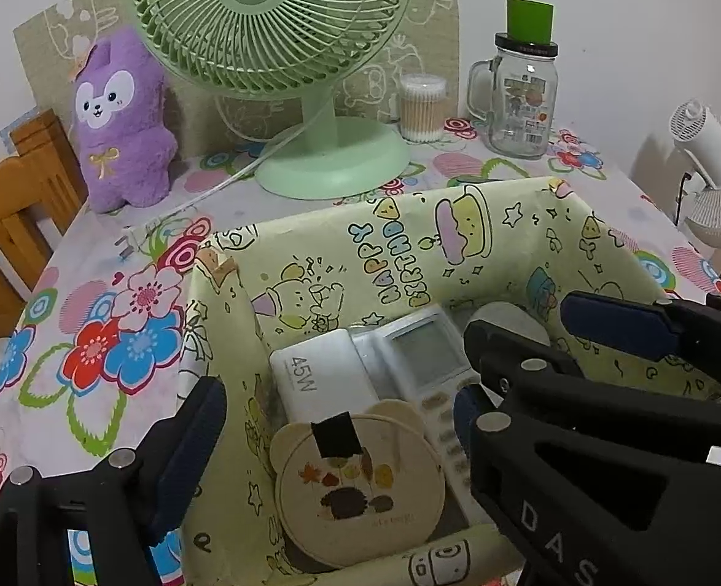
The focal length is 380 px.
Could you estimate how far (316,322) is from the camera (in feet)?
0.69

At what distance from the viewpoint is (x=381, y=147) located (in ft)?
1.26

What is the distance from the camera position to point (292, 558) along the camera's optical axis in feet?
0.43

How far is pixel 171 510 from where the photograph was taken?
0.06 meters

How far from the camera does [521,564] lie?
7.2 cm

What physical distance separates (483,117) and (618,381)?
1.283ft

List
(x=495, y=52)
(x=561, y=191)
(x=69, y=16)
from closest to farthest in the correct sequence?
(x=561, y=191), (x=69, y=16), (x=495, y=52)

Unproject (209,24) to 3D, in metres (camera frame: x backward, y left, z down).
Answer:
(-0.197, 0.101, -0.185)

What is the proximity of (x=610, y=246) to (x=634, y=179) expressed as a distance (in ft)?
2.35

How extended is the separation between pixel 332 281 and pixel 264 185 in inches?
9.16

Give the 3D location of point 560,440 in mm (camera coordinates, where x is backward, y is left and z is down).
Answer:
(-58, -37, 27)

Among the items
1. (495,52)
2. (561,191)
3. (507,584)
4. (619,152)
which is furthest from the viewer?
(619,152)

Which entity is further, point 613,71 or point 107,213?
point 613,71

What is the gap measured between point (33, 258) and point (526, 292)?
70.5 centimetres

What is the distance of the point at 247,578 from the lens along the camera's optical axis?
82 millimetres

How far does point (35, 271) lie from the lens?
48.1 centimetres

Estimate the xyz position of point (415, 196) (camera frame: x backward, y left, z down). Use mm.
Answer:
(-176, -27, -46)

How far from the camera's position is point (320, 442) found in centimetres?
15.4

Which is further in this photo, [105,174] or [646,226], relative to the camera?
[105,174]

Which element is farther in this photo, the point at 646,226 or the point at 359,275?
the point at 646,226

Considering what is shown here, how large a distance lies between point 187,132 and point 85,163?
0.15 meters

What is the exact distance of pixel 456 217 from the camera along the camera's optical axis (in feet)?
0.61

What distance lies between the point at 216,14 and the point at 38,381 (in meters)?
0.32
